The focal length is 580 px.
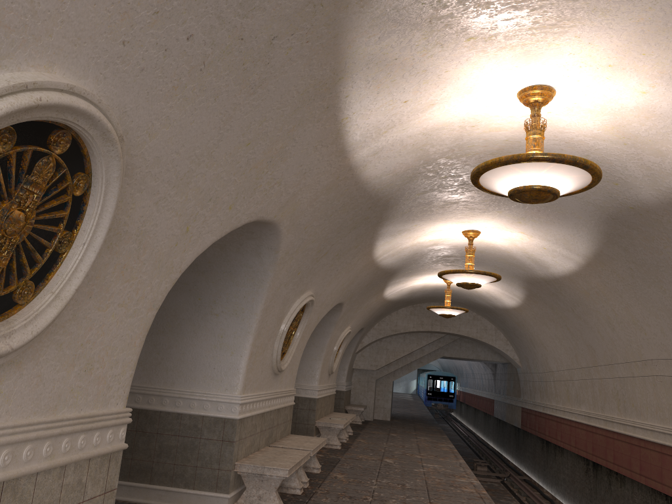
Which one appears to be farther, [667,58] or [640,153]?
[640,153]

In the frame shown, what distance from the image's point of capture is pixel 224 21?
2.80 m

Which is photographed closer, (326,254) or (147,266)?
(147,266)

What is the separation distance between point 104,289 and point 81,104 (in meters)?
1.26

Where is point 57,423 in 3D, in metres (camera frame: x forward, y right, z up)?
(3.02, -1.45, -0.89)

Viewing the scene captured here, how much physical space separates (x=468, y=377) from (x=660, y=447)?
25.9 m

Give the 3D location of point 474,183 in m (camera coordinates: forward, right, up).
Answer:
(4.89, 1.16, 0.58)

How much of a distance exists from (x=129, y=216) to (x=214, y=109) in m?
0.76

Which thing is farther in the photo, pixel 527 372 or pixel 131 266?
pixel 527 372

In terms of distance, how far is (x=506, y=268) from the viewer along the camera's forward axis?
1160cm

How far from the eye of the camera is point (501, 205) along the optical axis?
7958 mm

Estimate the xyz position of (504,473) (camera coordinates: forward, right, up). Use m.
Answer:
(17.19, 4.99, -6.54)

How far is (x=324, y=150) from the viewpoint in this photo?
4818 mm

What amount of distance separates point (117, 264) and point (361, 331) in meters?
14.5

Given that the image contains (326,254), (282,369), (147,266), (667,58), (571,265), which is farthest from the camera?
(571,265)

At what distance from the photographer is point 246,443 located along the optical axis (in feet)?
22.4

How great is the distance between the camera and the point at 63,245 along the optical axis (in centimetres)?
273

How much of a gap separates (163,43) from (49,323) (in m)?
1.38

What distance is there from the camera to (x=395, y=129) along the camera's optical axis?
5.16 meters

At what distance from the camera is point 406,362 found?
20166 mm

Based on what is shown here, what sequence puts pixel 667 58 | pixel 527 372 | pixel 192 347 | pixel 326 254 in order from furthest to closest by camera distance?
1. pixel 527 372
2. pixel 326 254
3. pixel 192 347
4. pixel 667 58

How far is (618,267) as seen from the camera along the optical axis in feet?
26.3

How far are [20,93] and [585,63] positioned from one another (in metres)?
3.85
